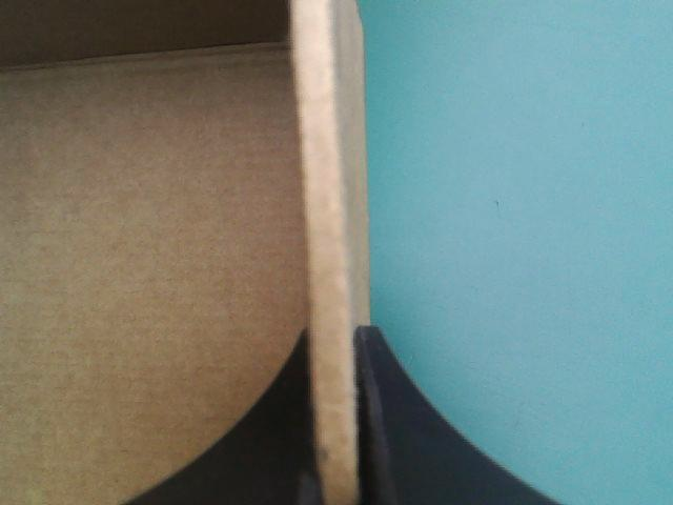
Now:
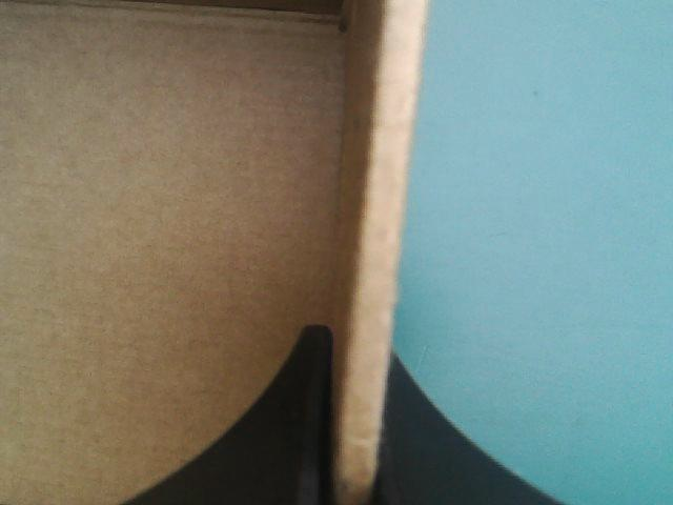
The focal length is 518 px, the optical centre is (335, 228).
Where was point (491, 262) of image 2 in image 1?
[451, 301]
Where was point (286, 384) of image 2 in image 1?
on the gripper
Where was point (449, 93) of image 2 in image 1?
[433, 199]
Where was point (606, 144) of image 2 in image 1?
[533, 235]
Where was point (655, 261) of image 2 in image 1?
[565, 312]
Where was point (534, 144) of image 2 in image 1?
[485, 232]
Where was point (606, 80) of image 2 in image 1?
[534, 198]
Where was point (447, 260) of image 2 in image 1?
[423, 297]
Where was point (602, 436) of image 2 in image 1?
[522, 429]
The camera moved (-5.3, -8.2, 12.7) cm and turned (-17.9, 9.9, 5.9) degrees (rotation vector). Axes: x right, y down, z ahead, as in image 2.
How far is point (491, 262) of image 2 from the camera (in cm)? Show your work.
In image 1: (451, 301)
Lens distortion: small
Corrected for the turn = (451, 301) rotated by (17.9, -9.9, -5.9) degrees = (358, 130)
Disparity in x = 358 - 491 = -133 px
Pixels from centre = 358 - 335 = 23 px
Depth = (focal length × move right - pixels from centre × move ahead) / disparity = (518 × (-5.3) - 23 × 12.7) / (-133) = (-2745.4 - 292.1) / (-133) = -3037.5 / (-133) = 22.8 cm
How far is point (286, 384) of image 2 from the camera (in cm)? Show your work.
In image 1: it moves with the camera, so can't triangulate
Estimated depth ≈ 9.2 cm
